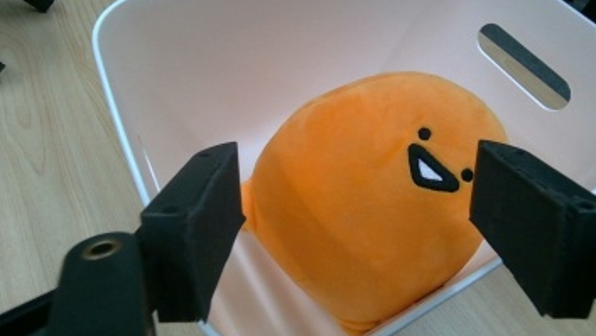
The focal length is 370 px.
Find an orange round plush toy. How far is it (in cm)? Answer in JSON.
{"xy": [365, 196], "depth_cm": 16.7}
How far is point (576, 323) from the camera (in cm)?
26.0
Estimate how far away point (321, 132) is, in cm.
18.0
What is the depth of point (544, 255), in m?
0.075
